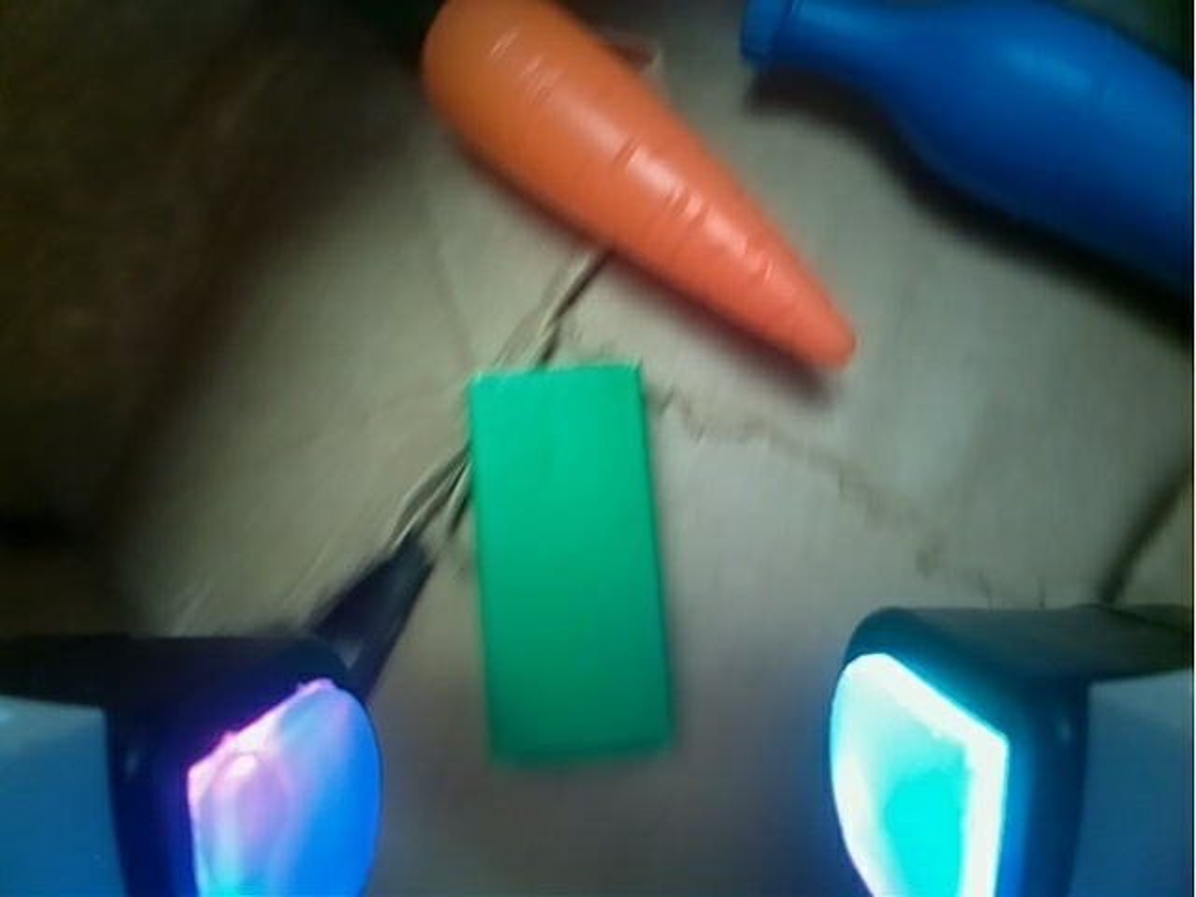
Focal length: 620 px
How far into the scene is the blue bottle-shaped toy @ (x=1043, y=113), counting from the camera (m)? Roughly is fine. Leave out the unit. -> 0.08
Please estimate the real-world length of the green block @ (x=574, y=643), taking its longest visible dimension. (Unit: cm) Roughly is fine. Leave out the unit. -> 6
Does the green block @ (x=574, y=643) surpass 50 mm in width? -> No.
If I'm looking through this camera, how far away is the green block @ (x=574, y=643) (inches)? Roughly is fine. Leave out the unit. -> 4
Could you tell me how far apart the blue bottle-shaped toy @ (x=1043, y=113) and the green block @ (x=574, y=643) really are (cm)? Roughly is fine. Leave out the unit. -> 11
